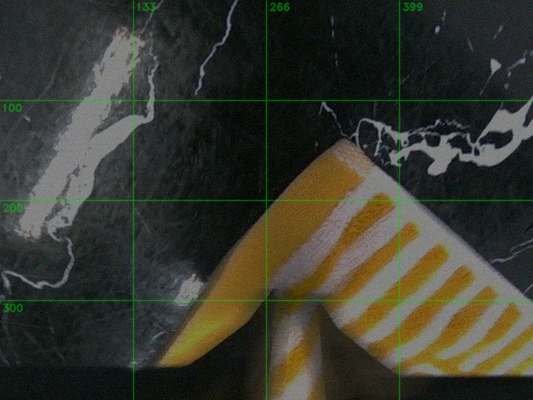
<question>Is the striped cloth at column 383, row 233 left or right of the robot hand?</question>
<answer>right</answer>
